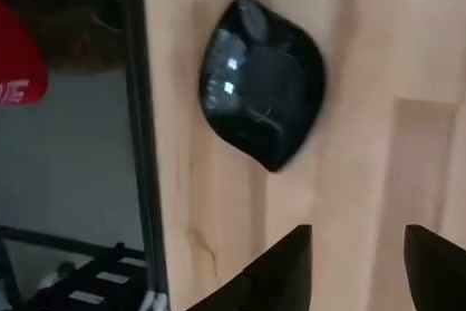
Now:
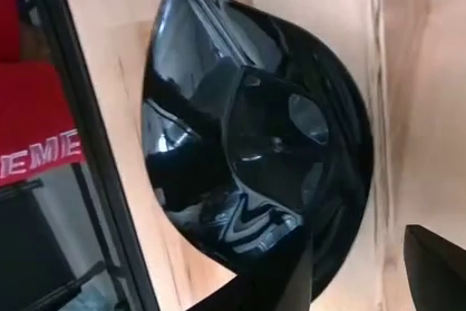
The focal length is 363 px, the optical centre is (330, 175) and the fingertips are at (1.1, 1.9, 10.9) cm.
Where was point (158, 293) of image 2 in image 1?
[161, 184]
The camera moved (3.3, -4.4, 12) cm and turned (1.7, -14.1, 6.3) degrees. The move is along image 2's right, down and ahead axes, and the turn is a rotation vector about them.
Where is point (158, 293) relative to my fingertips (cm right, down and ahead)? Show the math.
Same point in image 1: (161, 184)
Lens distortion: small
With the camera's turn undone = (161, 184) rotated by (-1.7, 14.1, -6.3) degrees = (262, 206)
Shift in x = 262 − 158 = 104 px
Pixels from centre = 262 − 330 = -68 px
Depth = (focal length × move right − pixels from centre × move ahead) / shift = (363 × 3.3 − (-68) × 12) / 104 = (1197.9 − (-816)) / 104 = 2013.9 / 104 = 19.4 cm
Right of the camera = (x − centre x) × depth / focal length = (158 − 330) × 19.4 / 363 = -9.2 cm
Down from the camera = (y − centre y) × depth / focal length = (293 − 175) × 19.4 / 363 = 6.3 cm
From the fingertips = (right, down, depth) − fingertips = (-9.2, 6.3, 19.4) − (1.1, 1.9, 10.9) = (-10.3, 4.4, 8.5) cm
Between the fingers? no
